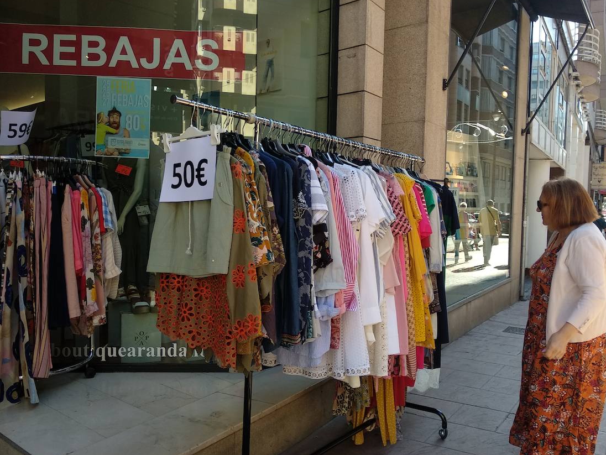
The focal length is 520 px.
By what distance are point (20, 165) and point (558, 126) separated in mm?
14927

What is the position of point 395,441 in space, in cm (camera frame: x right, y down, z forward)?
(68, 156, 375)

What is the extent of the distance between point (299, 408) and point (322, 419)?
36 cm

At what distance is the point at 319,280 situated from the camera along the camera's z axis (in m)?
2.85

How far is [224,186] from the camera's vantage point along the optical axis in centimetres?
248

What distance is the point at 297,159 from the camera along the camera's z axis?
9.42 feet

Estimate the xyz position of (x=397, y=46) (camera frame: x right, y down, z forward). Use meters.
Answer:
(1.02, -1.95, 5.61)

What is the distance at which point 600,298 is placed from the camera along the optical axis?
9.23 ft

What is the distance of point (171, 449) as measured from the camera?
115 inches

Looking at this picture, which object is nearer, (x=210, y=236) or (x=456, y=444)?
(x=210, y=236)

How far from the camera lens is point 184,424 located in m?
3.30

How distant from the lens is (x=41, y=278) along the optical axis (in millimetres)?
3652

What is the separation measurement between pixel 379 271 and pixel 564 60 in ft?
47.8

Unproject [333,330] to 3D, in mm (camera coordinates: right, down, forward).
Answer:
(182, 606, 3048)

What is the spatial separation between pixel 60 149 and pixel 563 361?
13.3 ft

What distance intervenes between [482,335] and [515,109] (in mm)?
4460

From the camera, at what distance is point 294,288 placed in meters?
2.67

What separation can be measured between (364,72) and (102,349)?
3.43 meters

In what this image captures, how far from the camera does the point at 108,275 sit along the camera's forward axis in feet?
13.0

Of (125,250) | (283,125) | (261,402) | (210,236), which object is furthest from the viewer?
(125,250)

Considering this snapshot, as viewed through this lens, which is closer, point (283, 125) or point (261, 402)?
point (283, 125)

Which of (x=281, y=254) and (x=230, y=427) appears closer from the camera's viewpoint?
(x=281, y=254)

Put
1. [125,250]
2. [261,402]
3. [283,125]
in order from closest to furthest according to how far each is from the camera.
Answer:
[283,125], [261,402], [125,250]
